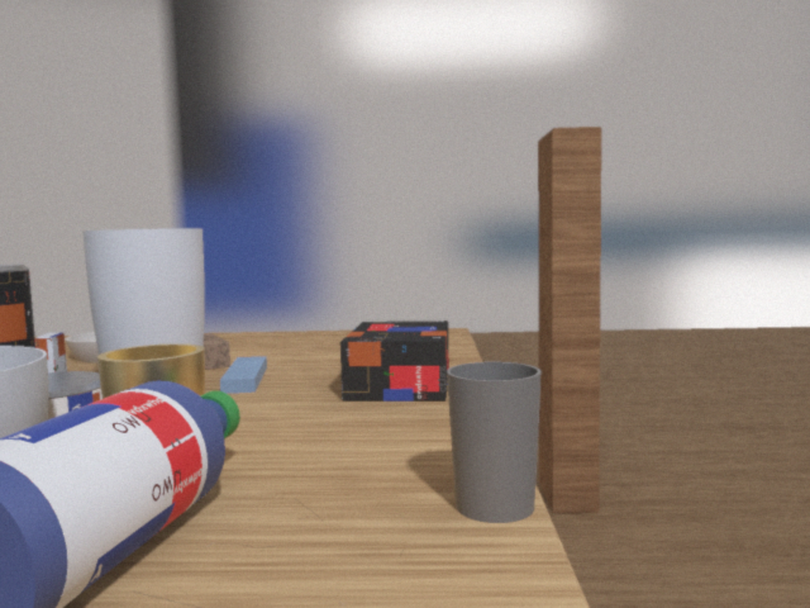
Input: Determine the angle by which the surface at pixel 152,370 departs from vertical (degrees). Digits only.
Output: 0
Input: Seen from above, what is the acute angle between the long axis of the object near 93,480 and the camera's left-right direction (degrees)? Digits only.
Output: 78
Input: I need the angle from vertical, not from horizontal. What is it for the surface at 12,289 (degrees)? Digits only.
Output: 0
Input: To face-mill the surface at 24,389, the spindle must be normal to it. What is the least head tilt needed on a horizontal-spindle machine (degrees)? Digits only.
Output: 1
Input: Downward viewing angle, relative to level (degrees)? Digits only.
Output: 6
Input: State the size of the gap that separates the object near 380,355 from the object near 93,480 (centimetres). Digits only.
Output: 16.8
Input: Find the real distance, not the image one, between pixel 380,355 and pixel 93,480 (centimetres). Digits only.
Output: 32.5
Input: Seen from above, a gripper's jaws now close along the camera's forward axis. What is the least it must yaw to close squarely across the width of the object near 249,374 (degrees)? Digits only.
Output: 84
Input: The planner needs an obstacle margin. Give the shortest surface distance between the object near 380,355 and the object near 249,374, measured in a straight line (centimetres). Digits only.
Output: 8.8
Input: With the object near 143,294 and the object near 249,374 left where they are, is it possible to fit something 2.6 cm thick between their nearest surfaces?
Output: no
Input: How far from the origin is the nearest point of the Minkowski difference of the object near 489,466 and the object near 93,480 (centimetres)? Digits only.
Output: 11.7
